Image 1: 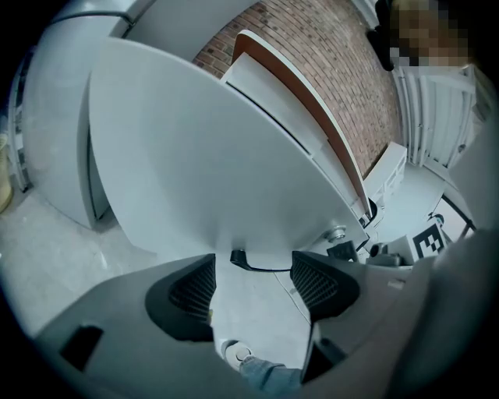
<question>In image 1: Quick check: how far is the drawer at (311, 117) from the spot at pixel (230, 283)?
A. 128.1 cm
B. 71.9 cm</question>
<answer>B</answer>
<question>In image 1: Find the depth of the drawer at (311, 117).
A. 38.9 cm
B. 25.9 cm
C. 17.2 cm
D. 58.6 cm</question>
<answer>B</answer>
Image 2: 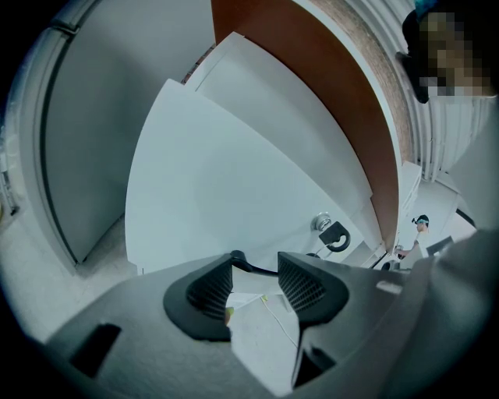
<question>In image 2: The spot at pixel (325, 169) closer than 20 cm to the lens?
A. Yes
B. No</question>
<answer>A</answer>
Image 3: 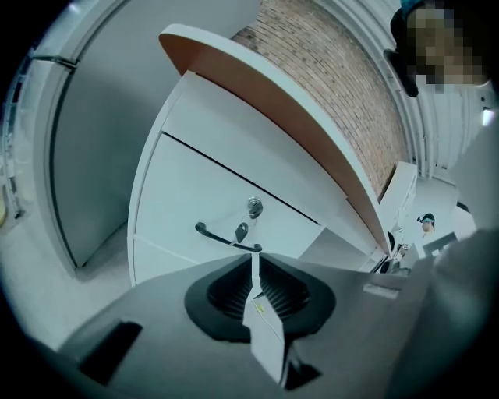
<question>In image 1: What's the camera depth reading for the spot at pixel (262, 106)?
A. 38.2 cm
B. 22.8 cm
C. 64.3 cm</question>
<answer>B</answer>
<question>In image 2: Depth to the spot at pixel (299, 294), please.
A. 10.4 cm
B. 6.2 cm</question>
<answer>B</answer>
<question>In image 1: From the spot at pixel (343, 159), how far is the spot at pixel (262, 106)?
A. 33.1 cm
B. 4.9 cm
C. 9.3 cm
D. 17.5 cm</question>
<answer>A</answer>
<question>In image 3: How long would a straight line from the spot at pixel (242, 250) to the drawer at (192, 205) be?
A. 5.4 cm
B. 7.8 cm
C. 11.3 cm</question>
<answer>C</answer>
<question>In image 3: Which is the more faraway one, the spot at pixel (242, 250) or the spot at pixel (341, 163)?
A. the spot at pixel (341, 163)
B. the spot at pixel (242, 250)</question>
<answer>B</answer>
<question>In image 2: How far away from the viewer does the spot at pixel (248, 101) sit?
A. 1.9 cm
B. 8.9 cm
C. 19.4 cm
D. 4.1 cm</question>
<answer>B</answer>
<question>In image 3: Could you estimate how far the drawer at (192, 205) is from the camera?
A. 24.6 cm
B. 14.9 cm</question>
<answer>B</answer>
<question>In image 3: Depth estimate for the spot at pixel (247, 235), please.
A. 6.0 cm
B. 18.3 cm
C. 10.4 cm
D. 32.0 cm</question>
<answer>B</answer>
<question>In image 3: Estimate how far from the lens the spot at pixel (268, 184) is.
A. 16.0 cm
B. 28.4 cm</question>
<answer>A</answer>
